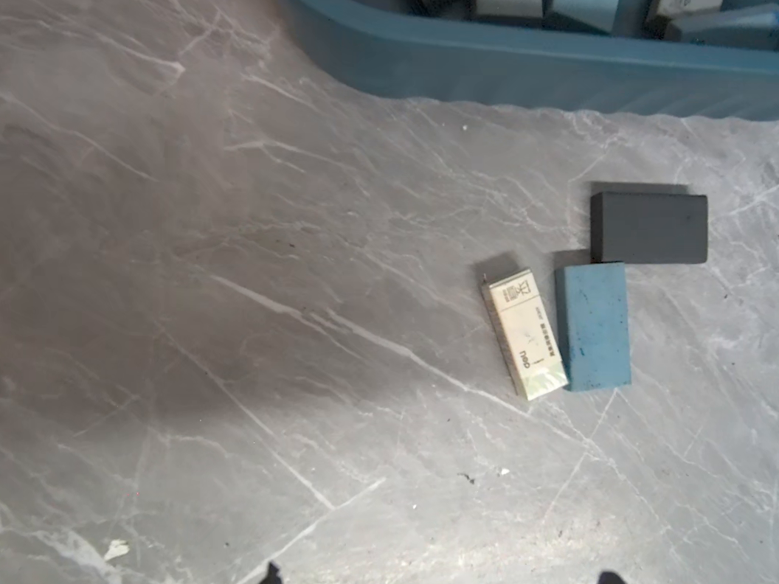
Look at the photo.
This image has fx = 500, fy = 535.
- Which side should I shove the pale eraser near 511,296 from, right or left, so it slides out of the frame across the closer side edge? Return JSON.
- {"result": "left"}
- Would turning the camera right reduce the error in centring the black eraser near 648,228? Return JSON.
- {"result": "yes"}
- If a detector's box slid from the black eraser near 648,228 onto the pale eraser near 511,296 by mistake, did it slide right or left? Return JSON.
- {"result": "left"}
